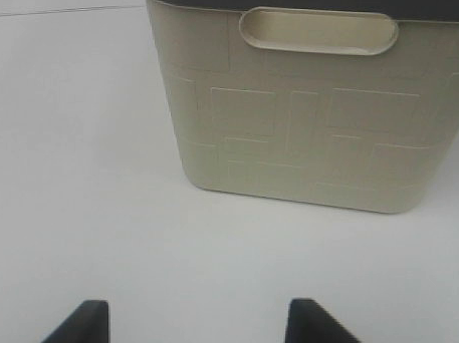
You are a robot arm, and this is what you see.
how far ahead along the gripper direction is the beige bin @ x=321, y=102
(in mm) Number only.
252
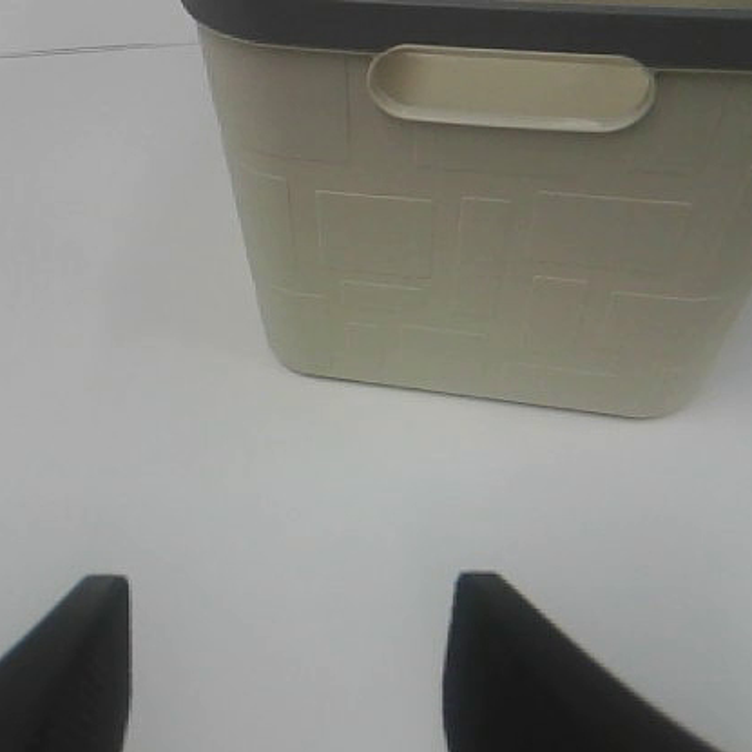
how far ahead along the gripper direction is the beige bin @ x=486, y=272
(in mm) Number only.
273
